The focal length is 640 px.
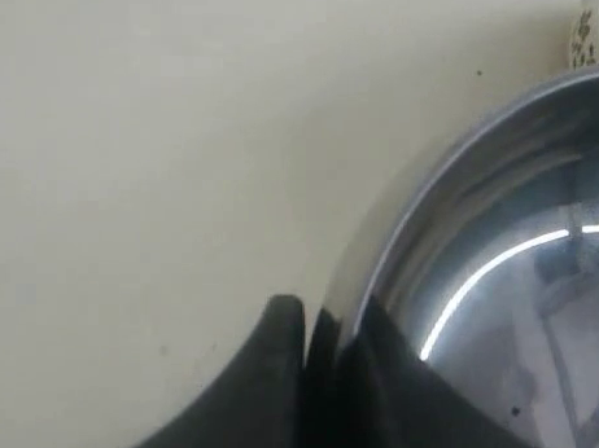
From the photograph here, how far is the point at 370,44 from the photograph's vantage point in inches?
10.04

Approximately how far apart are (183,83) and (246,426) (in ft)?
0.604

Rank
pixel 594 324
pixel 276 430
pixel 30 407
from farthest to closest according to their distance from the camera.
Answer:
pixel 30 407
pixel 594 324
pixel 276 430

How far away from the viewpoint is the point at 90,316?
0.733 ft

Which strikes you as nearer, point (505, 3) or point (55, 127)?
point (55, 127)

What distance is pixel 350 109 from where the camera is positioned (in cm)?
25.0

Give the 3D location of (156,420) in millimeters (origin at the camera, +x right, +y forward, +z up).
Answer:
(-49, 224, -67)

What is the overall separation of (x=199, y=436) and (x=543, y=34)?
253 mm

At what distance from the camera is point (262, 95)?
9.61 inches

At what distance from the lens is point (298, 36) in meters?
0.250

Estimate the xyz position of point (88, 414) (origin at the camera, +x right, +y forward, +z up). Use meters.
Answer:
(-0.070, 0.220, -0.064)

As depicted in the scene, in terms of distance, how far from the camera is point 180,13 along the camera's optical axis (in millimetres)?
242

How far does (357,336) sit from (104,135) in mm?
160

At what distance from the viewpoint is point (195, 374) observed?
228mm

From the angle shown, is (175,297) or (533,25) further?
(533,25)

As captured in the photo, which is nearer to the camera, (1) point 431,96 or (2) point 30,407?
(2) point 30,407

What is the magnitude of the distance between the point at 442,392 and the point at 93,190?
173mm

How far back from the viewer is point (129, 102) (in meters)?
0.234

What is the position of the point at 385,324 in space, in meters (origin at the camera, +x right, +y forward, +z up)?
(0.014, 0.106, -0.017)

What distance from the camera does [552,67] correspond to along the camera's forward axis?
269mm

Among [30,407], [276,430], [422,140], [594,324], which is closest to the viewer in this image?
[276,430]

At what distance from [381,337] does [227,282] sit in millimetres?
138

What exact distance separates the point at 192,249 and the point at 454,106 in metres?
0.120
